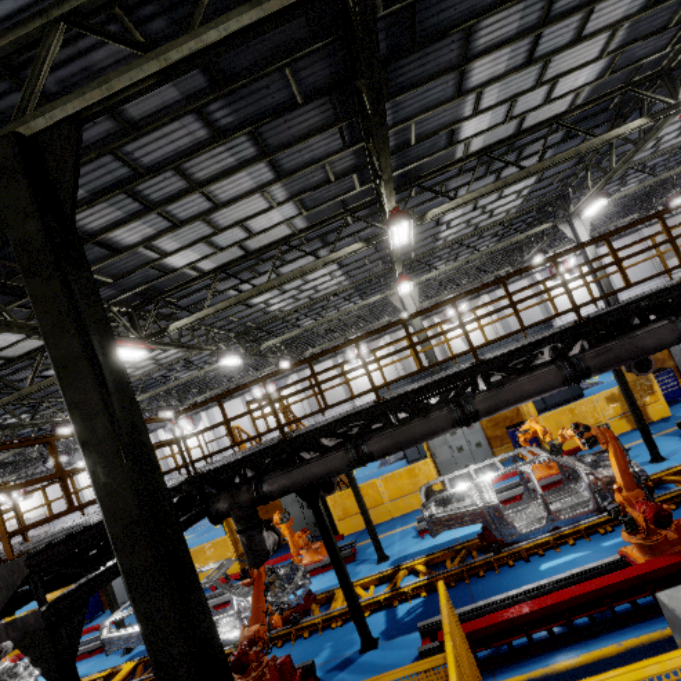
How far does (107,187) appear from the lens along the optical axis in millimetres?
7548

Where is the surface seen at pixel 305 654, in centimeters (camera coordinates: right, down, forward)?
(-68, 639, 884)

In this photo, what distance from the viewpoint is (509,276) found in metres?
8.19

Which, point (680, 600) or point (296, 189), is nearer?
point (680, 600)

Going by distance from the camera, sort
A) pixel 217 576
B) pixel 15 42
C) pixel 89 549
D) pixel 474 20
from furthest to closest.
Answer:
pixel 217 576 > pixel 89 549 > pixel 474 20 > pixel 15 42

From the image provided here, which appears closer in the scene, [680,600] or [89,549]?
[680,600]

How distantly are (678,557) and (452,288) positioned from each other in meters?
26.9

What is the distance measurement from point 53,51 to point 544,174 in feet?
49.0

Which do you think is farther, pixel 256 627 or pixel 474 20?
pixel 256 627

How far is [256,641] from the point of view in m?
7.61

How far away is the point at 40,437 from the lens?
5.95m

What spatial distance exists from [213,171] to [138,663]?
39.9ft

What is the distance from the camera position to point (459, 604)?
832cm

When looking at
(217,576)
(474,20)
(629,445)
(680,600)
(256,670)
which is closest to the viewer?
(680,600)

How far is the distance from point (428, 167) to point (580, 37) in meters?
3.98

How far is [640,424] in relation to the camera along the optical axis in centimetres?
1112

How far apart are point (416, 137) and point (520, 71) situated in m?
2.28

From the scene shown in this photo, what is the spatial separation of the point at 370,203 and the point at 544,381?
6650 millimetres

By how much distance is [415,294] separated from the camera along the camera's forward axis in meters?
19.0

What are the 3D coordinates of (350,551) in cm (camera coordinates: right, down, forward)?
(31, 618, 1271)

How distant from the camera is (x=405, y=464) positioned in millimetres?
24074

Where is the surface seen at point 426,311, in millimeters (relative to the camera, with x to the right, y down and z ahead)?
(1654, -543, 8397)

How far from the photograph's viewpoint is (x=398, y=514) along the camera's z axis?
1545 centimetres
